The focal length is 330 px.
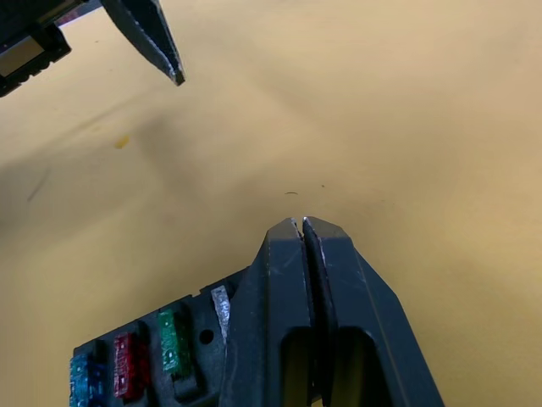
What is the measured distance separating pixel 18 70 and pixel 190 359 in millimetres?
127

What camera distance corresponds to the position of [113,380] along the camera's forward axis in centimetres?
10.5

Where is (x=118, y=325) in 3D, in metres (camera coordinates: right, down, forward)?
(-0.065, 0.052, 0.141)

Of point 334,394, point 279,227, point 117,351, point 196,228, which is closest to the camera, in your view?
point 334,394

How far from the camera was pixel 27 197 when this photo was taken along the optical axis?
21.0cm

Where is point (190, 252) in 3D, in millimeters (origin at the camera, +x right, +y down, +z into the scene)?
(-38, 23, 158)

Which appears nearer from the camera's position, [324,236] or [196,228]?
[324,236]

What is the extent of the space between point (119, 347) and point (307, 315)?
0.078m

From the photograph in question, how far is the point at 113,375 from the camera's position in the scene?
10.6 cm

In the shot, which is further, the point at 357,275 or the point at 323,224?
the point at 323,224

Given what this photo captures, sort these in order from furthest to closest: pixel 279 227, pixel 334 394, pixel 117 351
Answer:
pixel 117 351
pixel 279 227
pixel 334 394

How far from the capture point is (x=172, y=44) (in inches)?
5.23

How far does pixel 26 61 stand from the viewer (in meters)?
0.127

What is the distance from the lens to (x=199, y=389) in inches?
3.81

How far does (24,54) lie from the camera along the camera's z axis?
12.5 centimetres

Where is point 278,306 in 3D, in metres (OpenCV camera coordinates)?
(0.001, 0.019, 0.061)

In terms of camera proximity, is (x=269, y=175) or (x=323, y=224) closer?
(x=323, y=224)

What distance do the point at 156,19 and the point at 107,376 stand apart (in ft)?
0.430

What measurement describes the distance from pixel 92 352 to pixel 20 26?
11.8cm

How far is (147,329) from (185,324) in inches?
0.61

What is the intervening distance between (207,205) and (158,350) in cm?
8.0

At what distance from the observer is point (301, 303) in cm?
6.2

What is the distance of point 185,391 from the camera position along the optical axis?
3.81 inches
